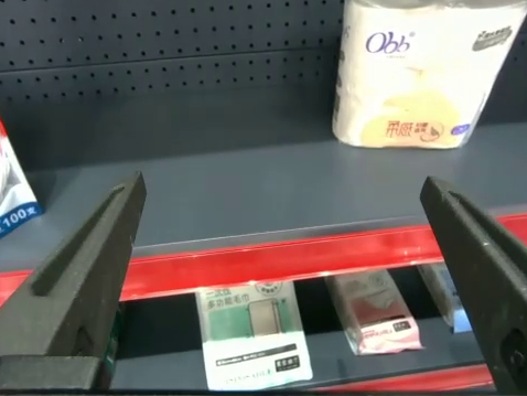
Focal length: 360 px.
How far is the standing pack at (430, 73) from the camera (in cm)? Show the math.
Real size ≈ 15.3 cm
Opposite edges: (337, 73), (497, 73)
Apparent size = 497 − 337 = 160 px
Depth = focal length × real size ÷ apparent size = 360 × 15.3 ÷ 160 = 34.4 cm
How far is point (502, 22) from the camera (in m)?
0.309
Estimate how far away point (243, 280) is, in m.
0.334
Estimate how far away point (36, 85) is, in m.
0.497
